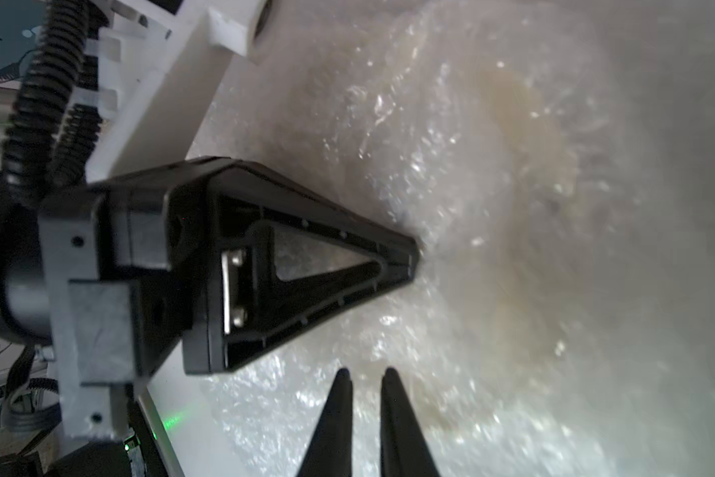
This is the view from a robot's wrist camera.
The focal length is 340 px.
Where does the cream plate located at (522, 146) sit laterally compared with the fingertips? 0.049 metres right
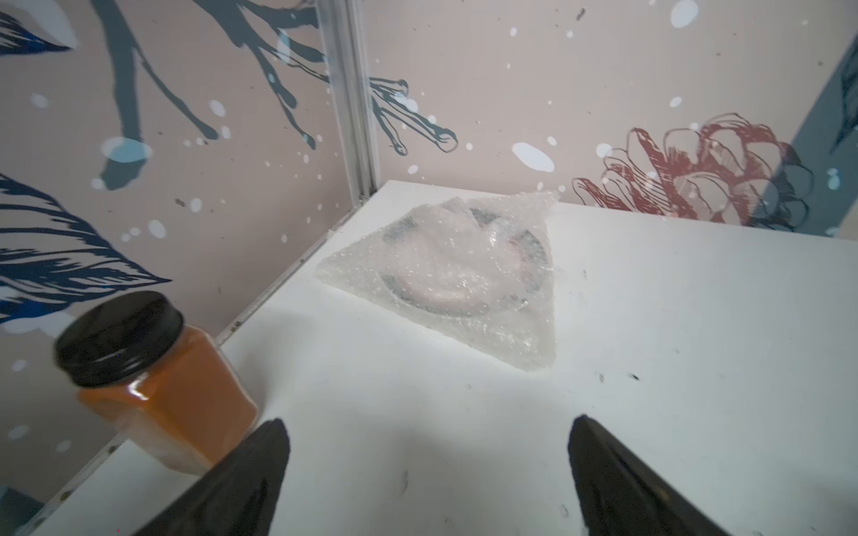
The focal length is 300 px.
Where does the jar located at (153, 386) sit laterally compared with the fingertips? 0.129 metres left
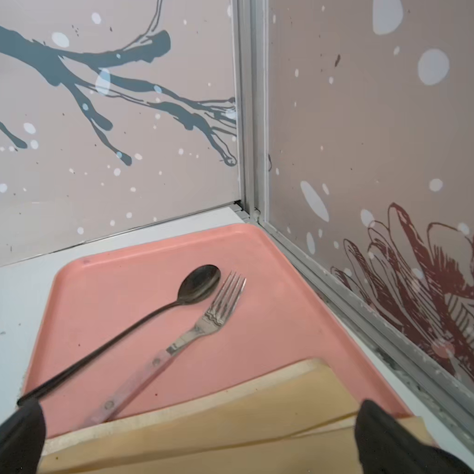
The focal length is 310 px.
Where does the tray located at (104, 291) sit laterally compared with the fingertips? 0.113 metres left
